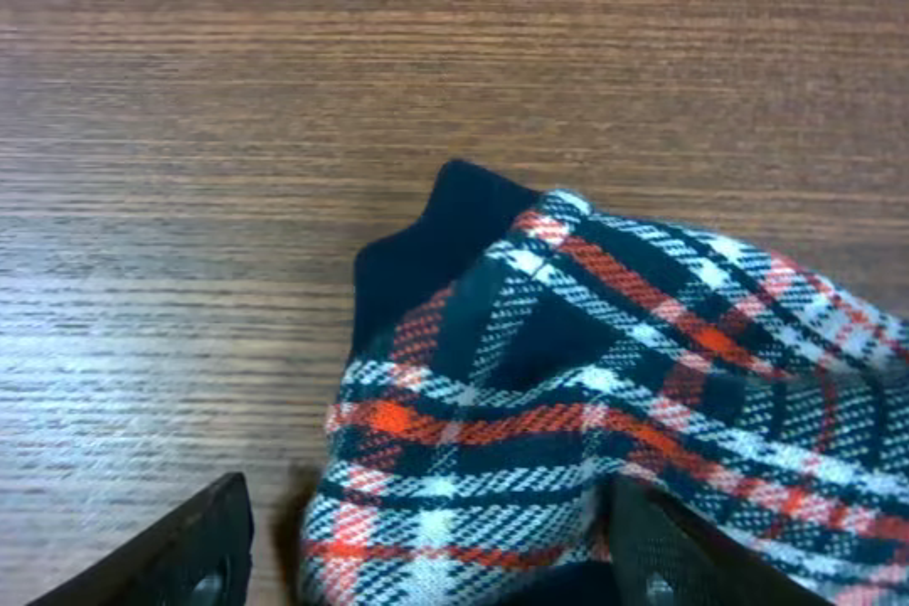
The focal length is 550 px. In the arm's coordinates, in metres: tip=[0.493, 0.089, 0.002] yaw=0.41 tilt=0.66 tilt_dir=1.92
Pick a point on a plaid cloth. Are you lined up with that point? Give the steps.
Plaid cloth: at (633, 347)
Spot straight below the gripper: (441, 501)
Error right in the picture ≈ 0.037 m
Error up in the picture ≈ 0.028 m
Picture right, in the arm's axes = (cos(yaw), sin(yaw)) = (cos(0.41), sin(0.41)) = (0.917, 0.399)
Picture up, in the arm's axes = (-sin(yaw), cos(yaw)) = (-0.399, 0.917)
Move = error right × picture right + error up × picture up = 0.037 × (0.917, 0.399) + 0.028 × (-0.399, 0.917) = (0.023, 0.040) m
Target = tip + move = (0.493, 0.089) + (0.023, 0.040) = (0.516, 0.129) m
Distance to move = √(0.023² + 0.040²) = 0.046 m
Lined up (within 0.02 m)? 0.046 ≥ 0.02, so no
